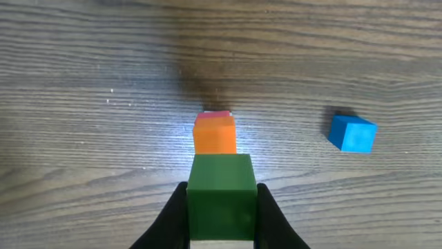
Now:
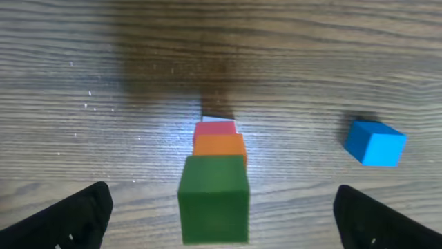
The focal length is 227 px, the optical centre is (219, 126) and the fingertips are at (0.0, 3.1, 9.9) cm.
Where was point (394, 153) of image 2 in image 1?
[367, 140]
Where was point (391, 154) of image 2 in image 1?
[365, 141]
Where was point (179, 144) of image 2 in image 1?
[184, 134]
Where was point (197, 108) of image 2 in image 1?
[200, 103]
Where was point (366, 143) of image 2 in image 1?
[343, 133]
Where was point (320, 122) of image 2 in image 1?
[305, 116]
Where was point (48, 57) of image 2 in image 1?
[80, 61]
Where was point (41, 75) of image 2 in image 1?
[73, 75]
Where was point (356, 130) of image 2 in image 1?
[336, 123]
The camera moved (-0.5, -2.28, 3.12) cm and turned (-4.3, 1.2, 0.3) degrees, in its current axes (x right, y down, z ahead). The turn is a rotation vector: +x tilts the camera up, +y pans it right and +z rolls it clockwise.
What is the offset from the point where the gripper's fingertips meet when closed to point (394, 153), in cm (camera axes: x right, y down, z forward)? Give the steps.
Same point in image 1: (367, 140)
Lens distortion: small
With the camera's turn undone = (367, 140) rotated by (4.3, -1.2, -0.3) degrees = (360, 122)
Parallax in x = 360 - 394 = -34 px
Pixels from centre = 360 - 219 = 141 px
Depth = (focal length · move right - pixels from centre · move ahead) / parallax = (227 · (-0.5) - 141 · 3.12) / (-34) = (-113.5 - 439.92) / (-34) = -553.42 / (-34) = 16.3 cm
Right of the camera = (x - centre x) · depth / focal length = (394 - 219) · 16.3 / 227 = 12.6 cm
Down from the camera = (y - centre y) · depth / focal length = (153 - 126) · 16.3 / 227 = 1.9 cm
Offset = (right, down, depth) - fingertips = (12.6, 1.9, 16.3) - (0.0, 3.1, 9.9) = (12.6, -1.2, 6.4) cm
Would the fingertips close on that exact spot? no
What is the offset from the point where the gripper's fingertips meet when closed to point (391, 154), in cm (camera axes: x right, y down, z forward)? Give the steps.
Same point in image 1: (365, 141)
Lens distortion: small
With the camera's turn undone = (365, 141) rotated by (4.3, -1.2, -0.3) degrees = (358, 123)
Parallax in x = 358 - 391 = -33 px
Pixels from centre = 358 - 219 = 139 px
Depth = (focal length · move right - pixels from centre · move ahead) / parallax = (227 · (-0.5) - 139 · 3.12) / (-33) = (-113.5 - 433.68) / (-33) = -547.18 / (-33) = 16.6 cm
Right of the camera = (x - centre x) · depth / focal length = (391 - 219) · 16.6 / 227 = 12.6 cm
Down from the camera = (y - centre y) · depth / focal length = (154 - 126) · 16.6 / 227 = 2.0 cm
Offset = (right, down, depth) - fingertips = (12.6, 2.0, 16.6) - (0.0, 3.1, 9.9) = (12.6, -1.1, 6.7) cm
Would the fingertips close on that exact spot? no
